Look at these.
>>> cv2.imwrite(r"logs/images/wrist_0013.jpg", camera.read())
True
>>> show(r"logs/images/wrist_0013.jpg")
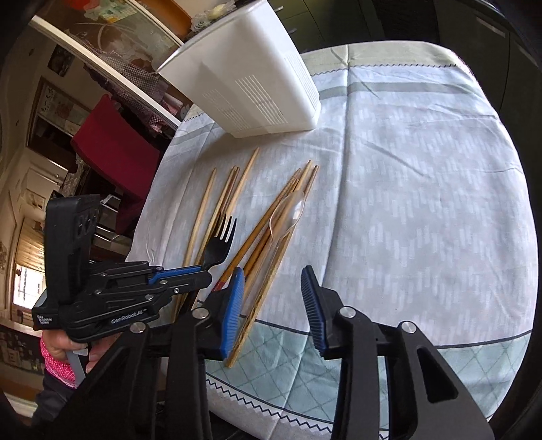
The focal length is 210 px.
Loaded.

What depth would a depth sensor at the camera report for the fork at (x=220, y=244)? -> 0.212 metres
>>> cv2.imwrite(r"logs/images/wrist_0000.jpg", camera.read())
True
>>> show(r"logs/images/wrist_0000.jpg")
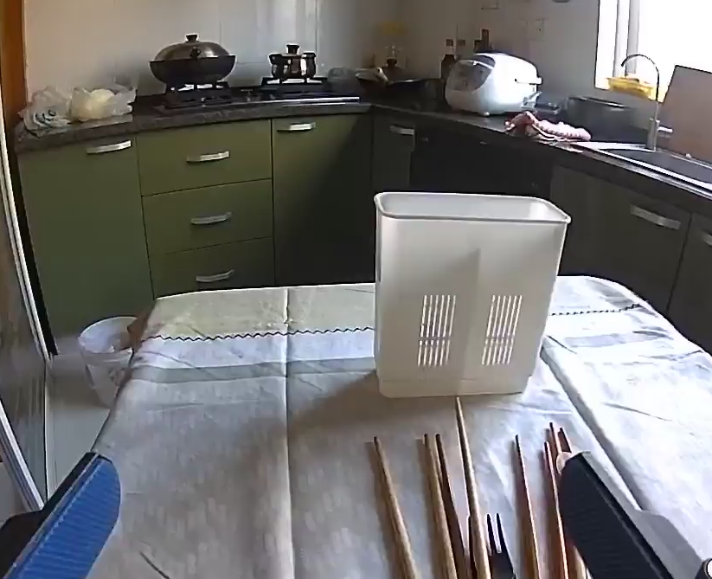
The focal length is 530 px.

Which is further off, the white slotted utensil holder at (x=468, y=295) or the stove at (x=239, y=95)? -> The stove
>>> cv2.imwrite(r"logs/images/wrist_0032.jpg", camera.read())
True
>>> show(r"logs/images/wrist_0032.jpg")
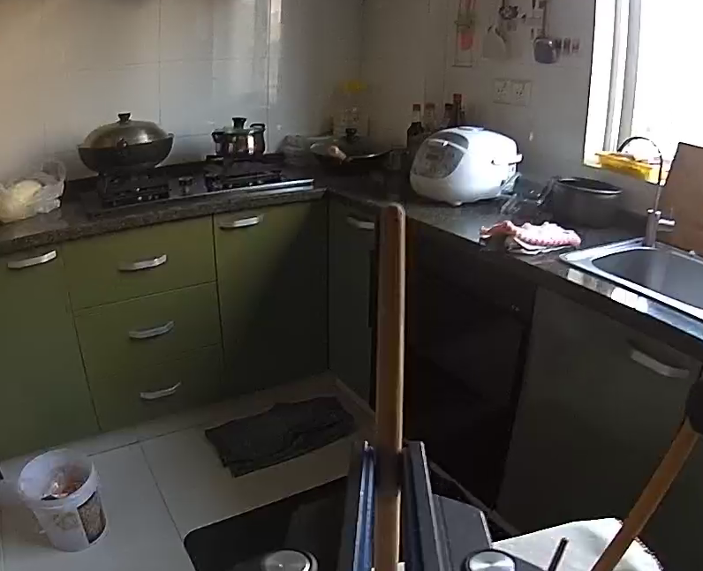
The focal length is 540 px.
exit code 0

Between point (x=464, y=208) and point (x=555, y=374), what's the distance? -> 0.593 metres
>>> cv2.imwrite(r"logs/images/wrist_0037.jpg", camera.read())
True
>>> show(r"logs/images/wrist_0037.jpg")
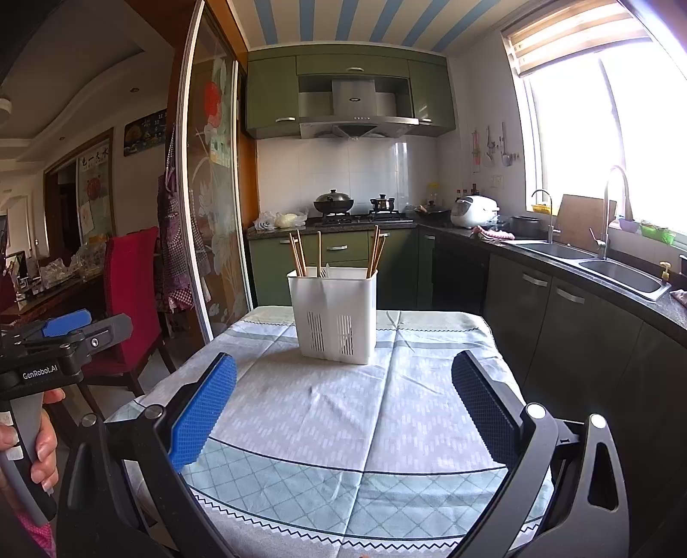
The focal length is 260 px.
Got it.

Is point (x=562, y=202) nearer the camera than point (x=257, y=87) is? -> Yes
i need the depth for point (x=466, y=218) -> 1.504 metres
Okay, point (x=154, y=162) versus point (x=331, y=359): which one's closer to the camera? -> Point (x=331, y=359)
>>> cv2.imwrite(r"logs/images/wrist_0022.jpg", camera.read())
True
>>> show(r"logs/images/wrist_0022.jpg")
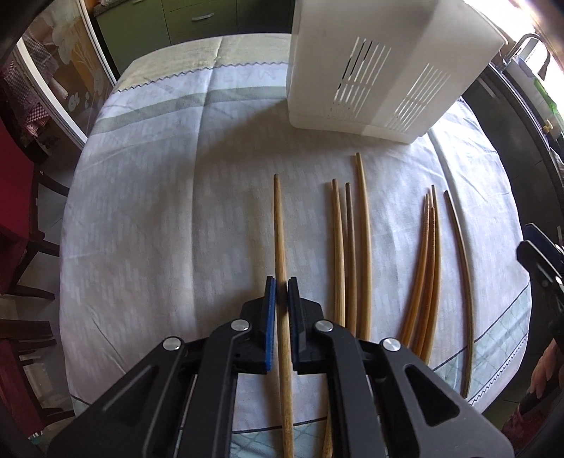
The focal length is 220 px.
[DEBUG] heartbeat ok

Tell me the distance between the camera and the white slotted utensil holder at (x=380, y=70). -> 0.102 metres
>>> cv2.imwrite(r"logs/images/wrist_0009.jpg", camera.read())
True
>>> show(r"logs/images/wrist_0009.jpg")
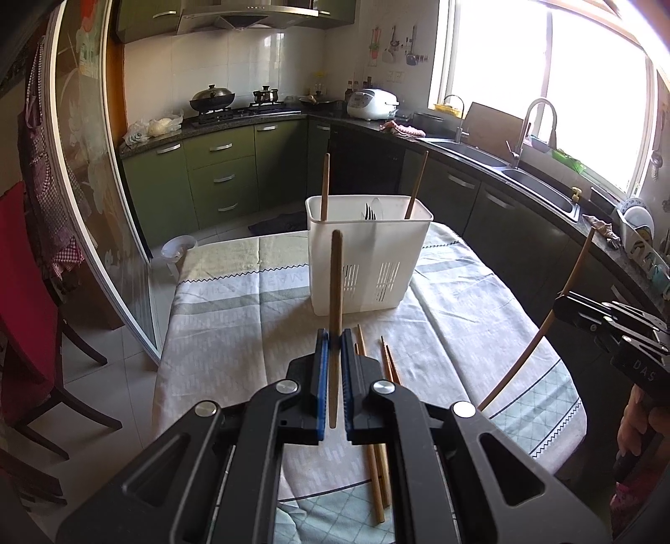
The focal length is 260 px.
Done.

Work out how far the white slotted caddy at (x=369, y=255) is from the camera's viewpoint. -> 0.299 metres
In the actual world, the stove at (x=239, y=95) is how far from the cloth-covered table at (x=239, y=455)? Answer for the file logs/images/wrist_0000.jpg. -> 1.777 metres
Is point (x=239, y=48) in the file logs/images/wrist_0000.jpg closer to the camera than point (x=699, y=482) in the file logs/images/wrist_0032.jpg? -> No
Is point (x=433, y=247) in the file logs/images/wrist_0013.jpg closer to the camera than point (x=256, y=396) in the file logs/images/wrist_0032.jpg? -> Yes
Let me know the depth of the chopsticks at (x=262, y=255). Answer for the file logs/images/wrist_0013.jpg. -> 0.201 metres
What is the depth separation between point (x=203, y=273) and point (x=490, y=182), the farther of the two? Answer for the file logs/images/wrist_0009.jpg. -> 0.368 metres
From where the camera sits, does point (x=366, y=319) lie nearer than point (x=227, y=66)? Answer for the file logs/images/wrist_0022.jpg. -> Yes
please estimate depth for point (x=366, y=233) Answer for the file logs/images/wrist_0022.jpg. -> 0.147 metres
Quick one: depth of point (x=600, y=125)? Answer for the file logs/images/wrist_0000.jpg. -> 1.509 metres
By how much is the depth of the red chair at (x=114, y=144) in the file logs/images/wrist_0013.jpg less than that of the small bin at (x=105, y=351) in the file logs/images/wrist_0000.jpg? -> 0.727 metres
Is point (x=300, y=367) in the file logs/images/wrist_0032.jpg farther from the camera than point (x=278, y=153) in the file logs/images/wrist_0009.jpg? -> Yes
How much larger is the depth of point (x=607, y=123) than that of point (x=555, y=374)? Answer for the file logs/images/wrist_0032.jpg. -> 0.437 metres
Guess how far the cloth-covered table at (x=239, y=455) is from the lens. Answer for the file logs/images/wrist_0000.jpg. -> 0.367 metres
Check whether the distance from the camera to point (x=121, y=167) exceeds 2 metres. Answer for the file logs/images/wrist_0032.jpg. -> No
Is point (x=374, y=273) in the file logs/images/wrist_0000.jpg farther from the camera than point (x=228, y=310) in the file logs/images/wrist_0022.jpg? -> Yes
